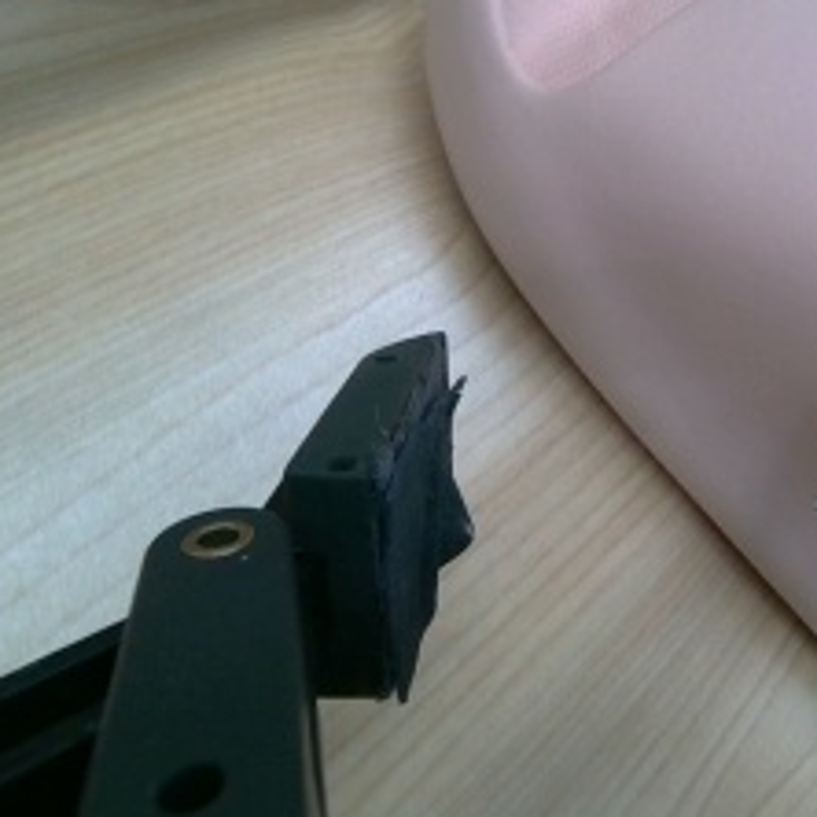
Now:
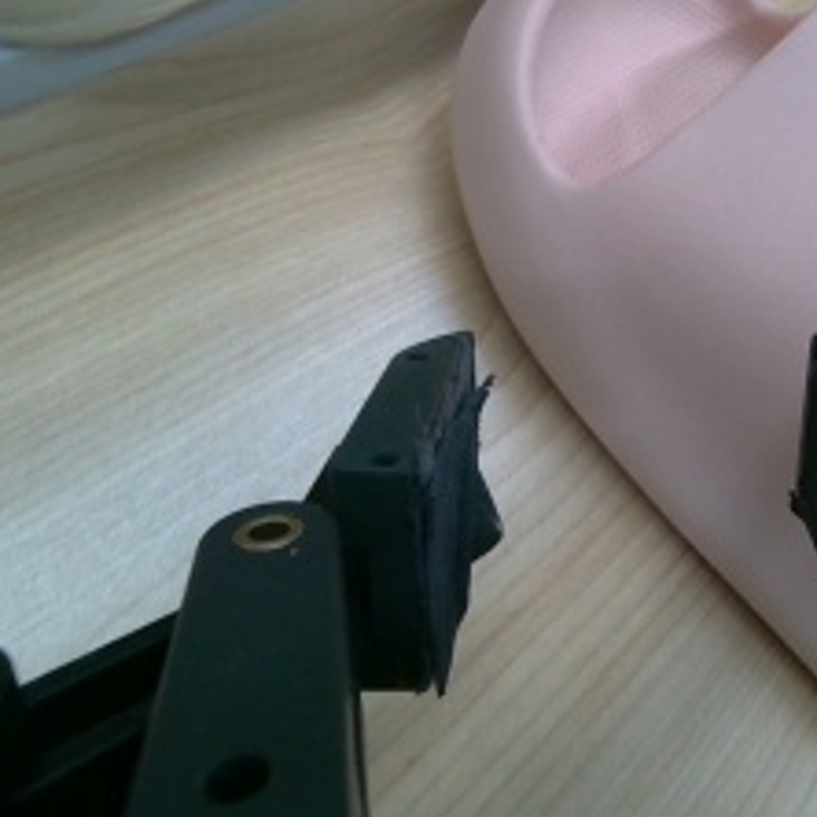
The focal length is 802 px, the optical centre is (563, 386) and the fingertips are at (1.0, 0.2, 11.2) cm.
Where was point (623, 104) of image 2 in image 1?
[596, 23]
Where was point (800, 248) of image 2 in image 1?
[758, 152]
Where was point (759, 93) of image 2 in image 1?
[725, 6]
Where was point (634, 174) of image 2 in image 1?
[601, 78]
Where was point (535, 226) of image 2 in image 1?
[504, 131]
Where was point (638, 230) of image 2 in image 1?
[604, 133]
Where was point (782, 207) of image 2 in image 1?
[742, 113]
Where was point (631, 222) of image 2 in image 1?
[597, 126]
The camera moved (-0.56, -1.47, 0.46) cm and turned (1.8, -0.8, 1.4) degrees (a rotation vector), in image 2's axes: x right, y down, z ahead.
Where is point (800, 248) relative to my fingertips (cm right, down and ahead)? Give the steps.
In image 1: (758, 152)
Lens distortion: small
Corrected for the turn = (758, 152) rotated by (-1.8, 0.8, -1.4) degrees = (763, 174)
Parallax in y = 174 − 248 = -74 px
Pixels from centre = 174 − 386 = -212 px
Depth = (focal length × move down − pixels from centre × move ahead) / parallax = (802 × (-1.47) − (-212) × 0.46) / (-74) = (-1178.94 − (-97.52)) / (-74) = -1081.42 / (-74) = 14.6 cm
Right of the camera = (x − centre x) × depth / focal length = (800 − 563) × 14.6 / 802 = 4.3 cm
Down from the camera = (y − centre y) × depth / focal length = (248 − 386) × 14.6 / 802 = -2.5 cm
Offset = (right, down, depth) − fingertips = (4.3, -2.5, 14.6) − (1.0, 0.2, 11.2) = (3.3, -2.7, 3.4) cm
Between the fingers? no
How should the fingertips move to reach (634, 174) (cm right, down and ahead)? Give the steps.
In image 1: (601, 78)
Lens distortion: small
Corrected for the turn = (601, 78) rotated by (-1.8, 0.8, -1.4) degrees = (605, 105)
Parallax in y = 105 − 174 = -69 px
Pixels from centre = 105 − 386 = -281 px
Depth = (focal length × move down − pixels from centre × move ahead) / parallax = (802 × (-1.47) − (-281) × 0.46) / (-69) = (-1178.94 − (-129.26)) / (-69) = -1049.68 / (-69) = 15.2 cm
Right of the camera = (x − centre x) × depth / focal length = (634 − 563) × 15.2 / 802 = 1.3 cm
Down from the camera = (y − centre y) × depth / focal length = (174 − 386) × 15.2 / 802 = -4.0 cm
Offset = (right, down, depth) − fingertips = (1.3, -4.0, 15.2) − (1.0, 0.2, 11.2) = (0.3, -4.2, 4.0) cm
Between the fingers? no
